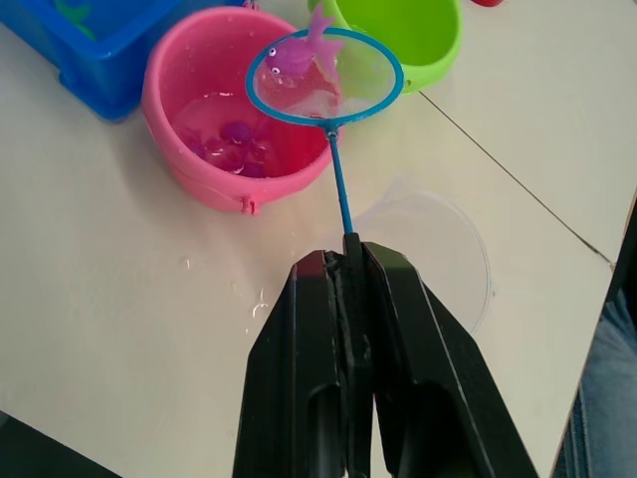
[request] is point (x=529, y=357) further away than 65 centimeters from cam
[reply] no
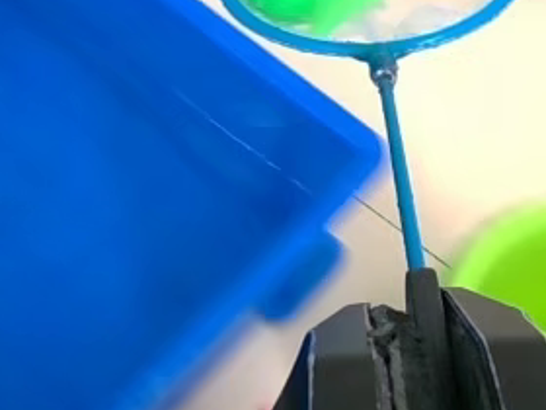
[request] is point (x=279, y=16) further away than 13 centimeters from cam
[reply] yes
